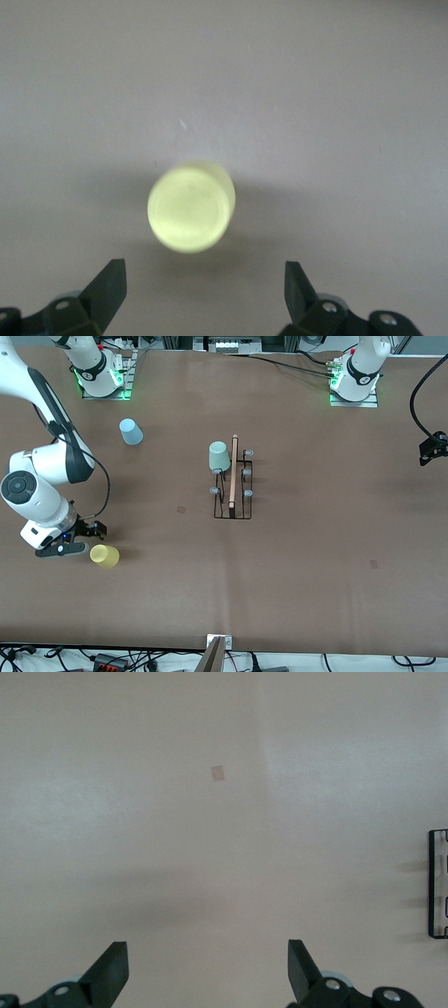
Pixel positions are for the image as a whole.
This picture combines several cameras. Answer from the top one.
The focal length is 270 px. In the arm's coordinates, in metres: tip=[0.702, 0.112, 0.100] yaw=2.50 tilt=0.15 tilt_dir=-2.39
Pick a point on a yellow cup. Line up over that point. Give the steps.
Yellow cup: at (190, 205)
Going straight down, the gripper lands at: (211, 233)
Offset right in the image ≈ -0.012 m
Offset up in the image ≈ 0.036 m
Image right, in the arm's axes = (cos(yaw), sin(yaw)) = (cos(2.50), sin(2.50)) = (-0.801, 0.598)
Image up, in the arm's axes = (-sin(yaw), cos(yaw)) = (-0.598, -0.801)
Move = offset right × image right + offset up × image up = -0.012 × (-0.801, 0.598) + 0.036 × (-0.598, -0.801) = (-0.012, -0.036) m
New position = tip + move = (0.702, 0.112) + (-0.012, -0.036) = (0.690, 0.076) m
Distance to move = √((-0.012)² + (-0.036)²) = 0.038 m
Lined up to begin with (within 0.02 m)? 0.038 ≥ 0.02, so no
